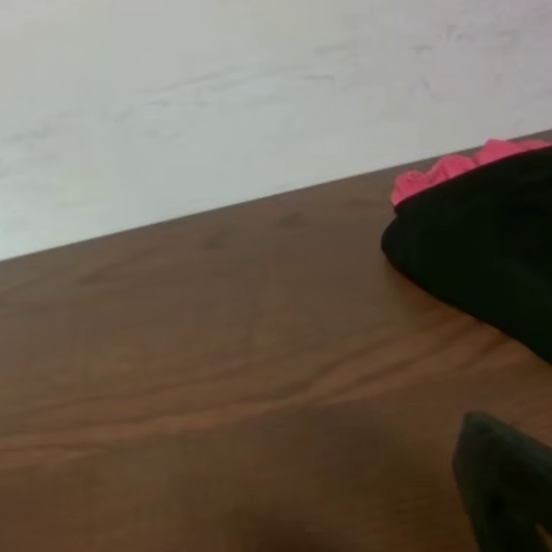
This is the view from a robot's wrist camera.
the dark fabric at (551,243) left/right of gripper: right
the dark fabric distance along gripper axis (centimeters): 27.4
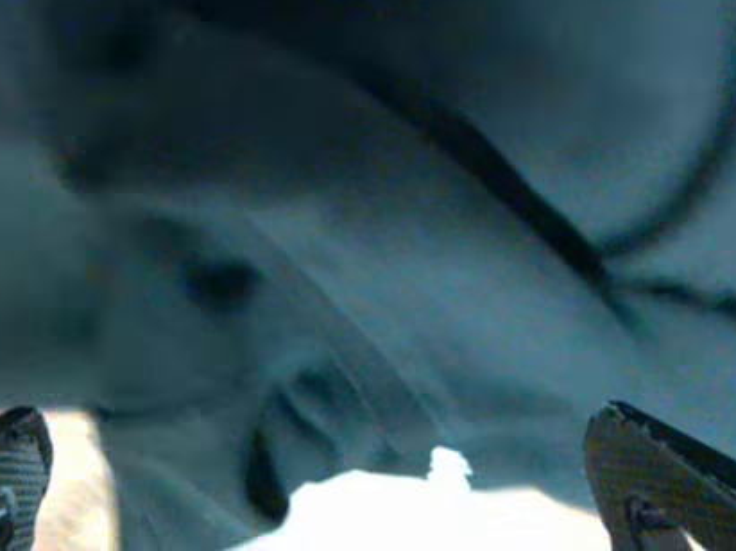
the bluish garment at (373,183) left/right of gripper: right
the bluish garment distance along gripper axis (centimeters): 7.8
